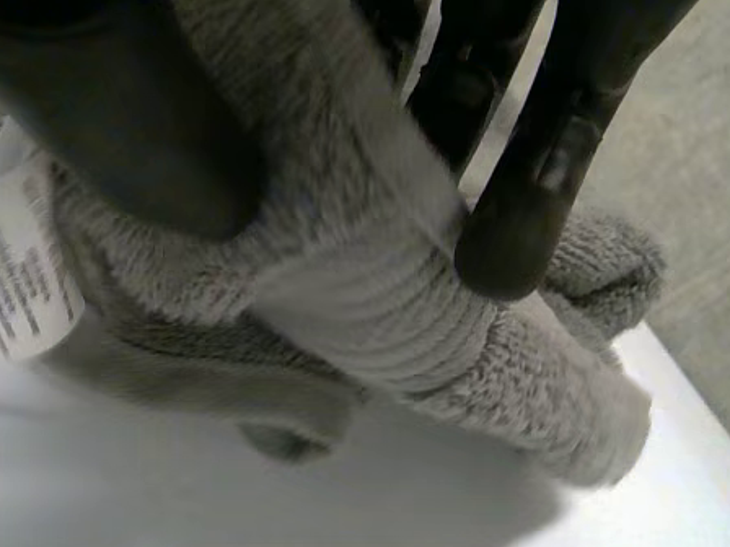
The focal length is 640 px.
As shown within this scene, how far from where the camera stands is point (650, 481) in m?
0.473

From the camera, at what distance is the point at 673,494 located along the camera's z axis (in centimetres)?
48.1

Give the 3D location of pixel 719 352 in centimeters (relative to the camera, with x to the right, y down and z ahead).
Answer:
(34.5, 7.8, 65.8)

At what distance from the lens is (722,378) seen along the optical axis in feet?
2.137

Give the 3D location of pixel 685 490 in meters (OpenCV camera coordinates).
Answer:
(0.238, 0.163, 0.496)

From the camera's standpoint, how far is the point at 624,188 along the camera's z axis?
0.745 m

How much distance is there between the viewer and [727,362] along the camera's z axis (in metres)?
0.651

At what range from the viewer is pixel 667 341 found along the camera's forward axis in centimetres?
68.7

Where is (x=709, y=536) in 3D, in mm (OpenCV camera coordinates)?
(245, 188, 474)

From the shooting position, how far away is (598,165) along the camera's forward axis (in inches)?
30.15

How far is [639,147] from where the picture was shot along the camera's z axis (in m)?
0.743

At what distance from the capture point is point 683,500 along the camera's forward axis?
0.484 m
